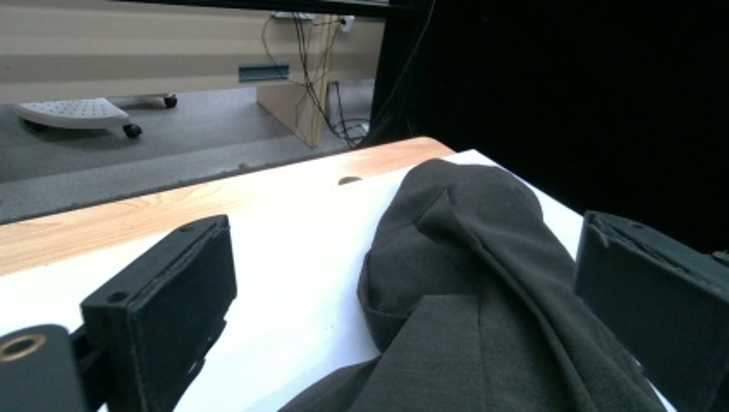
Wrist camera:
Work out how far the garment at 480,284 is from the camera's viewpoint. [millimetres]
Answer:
282 mm from the camera.
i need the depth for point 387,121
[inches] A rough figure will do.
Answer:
Approximately 61 in.
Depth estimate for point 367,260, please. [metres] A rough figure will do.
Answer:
0.34 m or so.
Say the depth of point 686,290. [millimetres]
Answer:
Around 63 mm.
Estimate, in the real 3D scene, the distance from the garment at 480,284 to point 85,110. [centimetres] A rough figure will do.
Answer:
176 cm or so.
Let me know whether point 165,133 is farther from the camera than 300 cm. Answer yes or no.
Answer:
no
